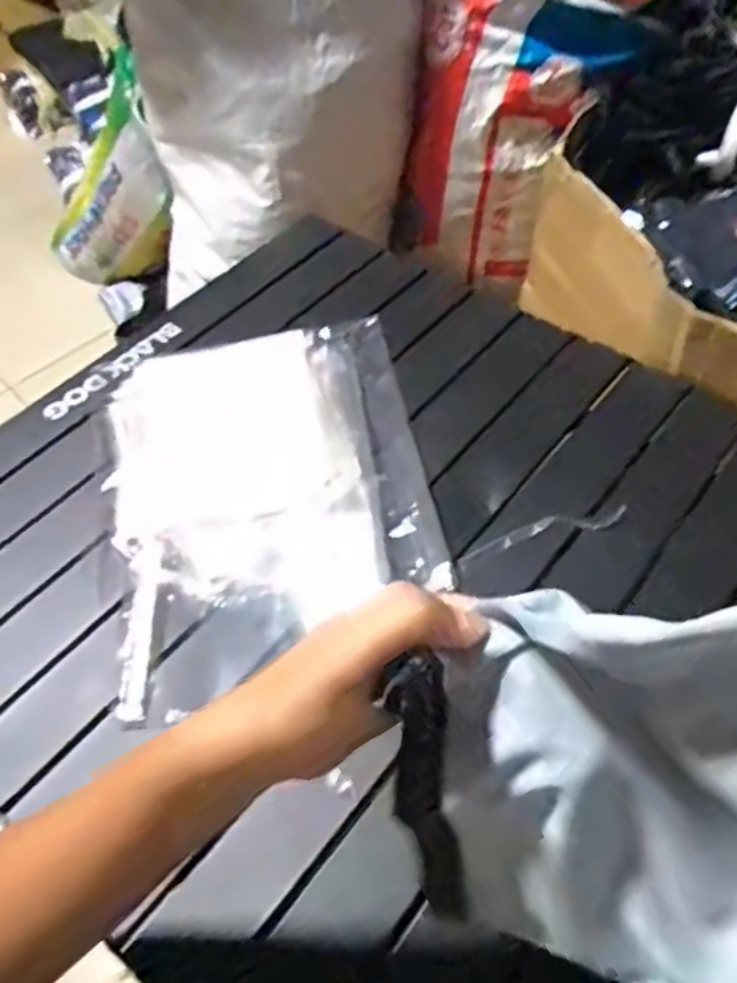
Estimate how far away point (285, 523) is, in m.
0.585
